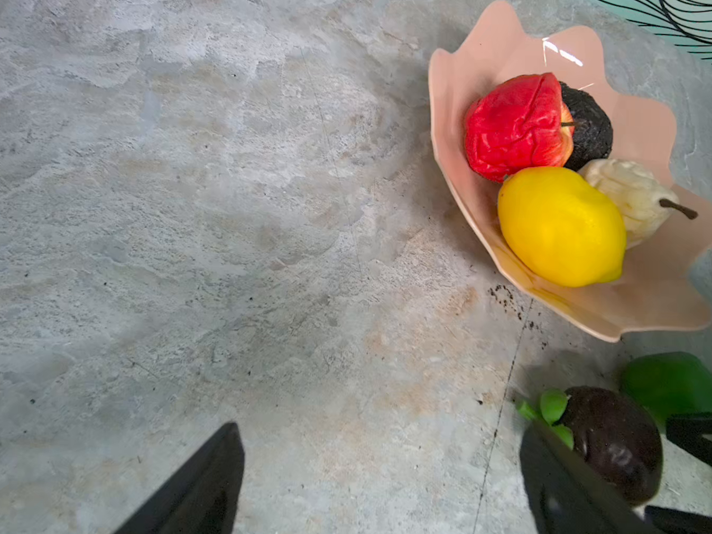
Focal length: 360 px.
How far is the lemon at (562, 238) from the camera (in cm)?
21.7
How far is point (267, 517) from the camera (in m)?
0.17
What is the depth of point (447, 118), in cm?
24.5
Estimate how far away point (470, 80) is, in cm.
27.3
